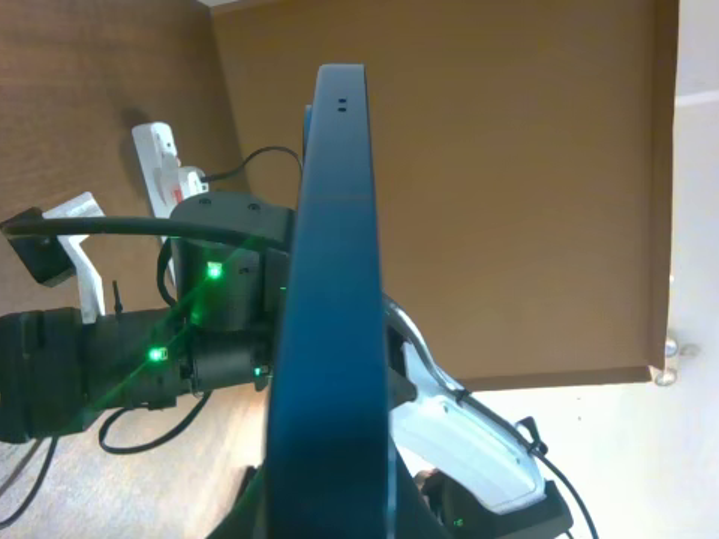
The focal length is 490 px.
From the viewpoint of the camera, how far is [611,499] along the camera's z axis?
288.3cm

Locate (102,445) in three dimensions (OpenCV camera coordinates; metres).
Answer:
(-0.229, 0.157, 0.425)

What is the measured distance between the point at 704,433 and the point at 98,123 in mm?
3253

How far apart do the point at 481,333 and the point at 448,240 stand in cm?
21.1

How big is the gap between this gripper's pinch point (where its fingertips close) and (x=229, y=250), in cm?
16.4

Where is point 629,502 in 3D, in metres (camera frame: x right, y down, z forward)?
(1.590, 1.372, 2.874)

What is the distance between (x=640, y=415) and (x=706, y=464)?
486mm

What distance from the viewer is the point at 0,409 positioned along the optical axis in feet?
0.788

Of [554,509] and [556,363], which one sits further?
[556,363]

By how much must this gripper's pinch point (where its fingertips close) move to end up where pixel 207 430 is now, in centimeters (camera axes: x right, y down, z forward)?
(-20.1, 18.3, 55.2)

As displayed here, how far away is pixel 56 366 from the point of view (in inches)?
9.81

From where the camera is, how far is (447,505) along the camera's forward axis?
0.444 m

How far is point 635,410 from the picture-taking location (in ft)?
8.865

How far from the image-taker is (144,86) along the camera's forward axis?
599 mm

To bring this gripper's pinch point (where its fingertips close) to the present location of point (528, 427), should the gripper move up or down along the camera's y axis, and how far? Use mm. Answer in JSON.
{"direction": "down", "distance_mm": 101}

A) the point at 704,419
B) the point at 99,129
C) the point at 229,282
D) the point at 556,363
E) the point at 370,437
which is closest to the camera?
the point at 370,437

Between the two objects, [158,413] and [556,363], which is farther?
[556,363]

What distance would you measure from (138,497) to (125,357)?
0.942ft

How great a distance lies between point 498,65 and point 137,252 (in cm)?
67.2

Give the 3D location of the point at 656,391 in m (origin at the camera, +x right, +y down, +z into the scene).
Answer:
(1.610, 0.662, 2.654)

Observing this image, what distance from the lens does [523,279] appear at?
0.968 meters

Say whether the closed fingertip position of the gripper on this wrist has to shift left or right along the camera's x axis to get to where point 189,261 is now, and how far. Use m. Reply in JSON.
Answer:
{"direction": "left", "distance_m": 0.083}

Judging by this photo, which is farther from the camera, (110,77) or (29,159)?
(110,77)

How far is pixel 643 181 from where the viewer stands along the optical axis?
0.893 meters

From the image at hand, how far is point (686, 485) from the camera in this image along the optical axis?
280.6 centimetres

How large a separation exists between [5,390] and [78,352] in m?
0.037

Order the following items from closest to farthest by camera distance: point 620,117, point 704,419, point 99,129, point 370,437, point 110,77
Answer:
1. point 370,437
2. point 99,129
3. point 110,77
4. point 620,117
5. point 704,419
